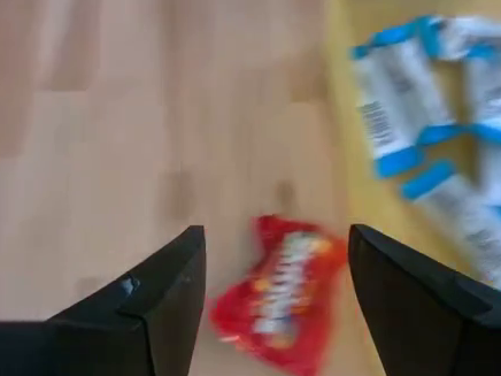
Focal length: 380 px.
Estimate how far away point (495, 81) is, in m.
0.243
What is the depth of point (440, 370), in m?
0.066
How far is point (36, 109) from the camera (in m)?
0.252
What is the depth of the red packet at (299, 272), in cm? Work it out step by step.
True span ≈ 8.0 cm
Opposite edges: (257, 356), (322, 227)
Span in pixels = sqrt((322 - 257)^2 + (356 - 227)^2) = 144 px
Depth = focal length * true span / span in pixels = 380 * 8.0 / 144 = 21.1 cm
